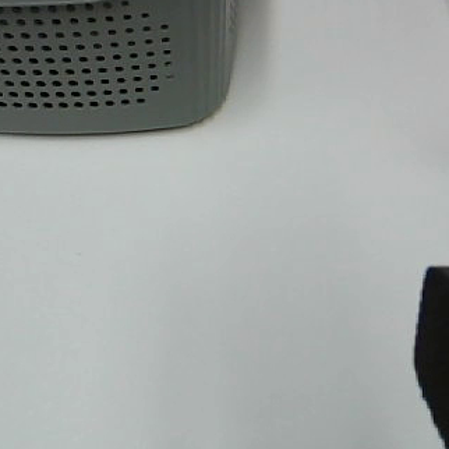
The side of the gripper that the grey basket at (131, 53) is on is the left.
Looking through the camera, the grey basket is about 0.42 m away.
